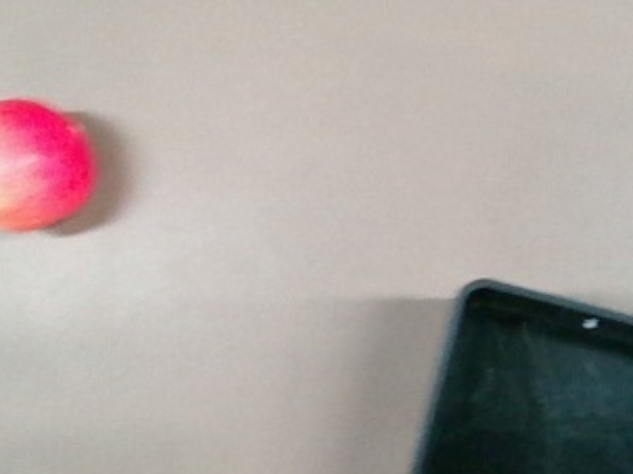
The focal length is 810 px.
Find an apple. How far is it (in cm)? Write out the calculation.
Location: (17, 161)
Opposite edges: (18, 99), (18, 230)
Span in the image = 230 - 99 = 131 px
Real span: about 7.3 cm
Distance = focal length * real span / span in the image = 810 * 7.3 / 131 = 45.1 cm
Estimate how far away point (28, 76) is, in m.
0.505
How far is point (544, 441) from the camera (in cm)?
45.8
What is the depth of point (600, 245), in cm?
45.6
